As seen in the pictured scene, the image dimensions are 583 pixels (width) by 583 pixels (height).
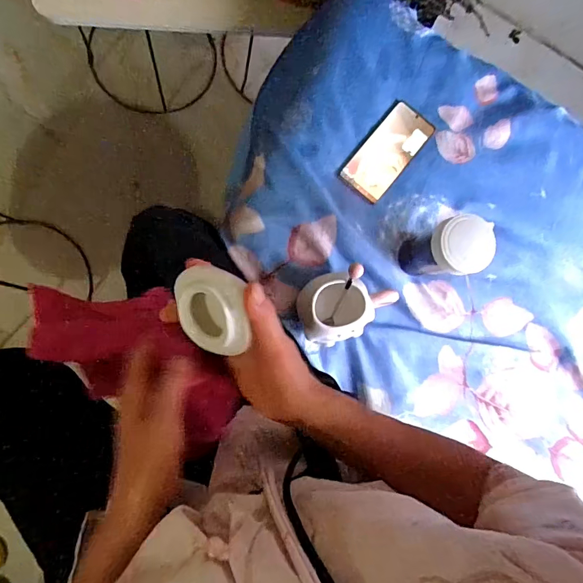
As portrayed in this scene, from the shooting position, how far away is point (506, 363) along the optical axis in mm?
636

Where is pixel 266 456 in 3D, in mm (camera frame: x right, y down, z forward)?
(-25, 166, 424)

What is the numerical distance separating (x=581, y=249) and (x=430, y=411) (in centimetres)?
35.6

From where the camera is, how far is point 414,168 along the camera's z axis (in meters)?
0.64

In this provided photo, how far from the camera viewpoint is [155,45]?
3.601 ft

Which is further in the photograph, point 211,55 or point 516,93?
point 211,55

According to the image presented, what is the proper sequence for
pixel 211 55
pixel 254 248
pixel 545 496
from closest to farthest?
pixel 545 496
pixel 254 248
pixel 211 55

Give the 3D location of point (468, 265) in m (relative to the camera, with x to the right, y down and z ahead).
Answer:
(0.211, -0.031, 0.502)

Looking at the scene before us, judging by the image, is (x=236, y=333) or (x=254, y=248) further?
(x=254, y=248)

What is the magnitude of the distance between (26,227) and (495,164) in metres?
1.04

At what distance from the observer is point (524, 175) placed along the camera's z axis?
2.178 feet

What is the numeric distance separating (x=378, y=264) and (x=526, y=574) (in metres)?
0.45

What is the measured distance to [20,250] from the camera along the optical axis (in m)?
1.04

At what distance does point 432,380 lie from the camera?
2.038ft

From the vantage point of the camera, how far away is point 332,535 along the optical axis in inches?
10.31

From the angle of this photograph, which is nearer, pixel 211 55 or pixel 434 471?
pixel 434 471

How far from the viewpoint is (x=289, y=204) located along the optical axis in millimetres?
608

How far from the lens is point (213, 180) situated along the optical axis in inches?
49.30

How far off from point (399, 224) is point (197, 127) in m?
0.80

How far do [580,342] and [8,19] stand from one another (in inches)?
55.80

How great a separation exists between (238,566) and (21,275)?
1053 millimetres

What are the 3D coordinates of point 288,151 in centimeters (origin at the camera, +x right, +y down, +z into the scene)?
(-0.4, -20.2, 60.8)

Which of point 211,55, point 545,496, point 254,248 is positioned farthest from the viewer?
point 211,55
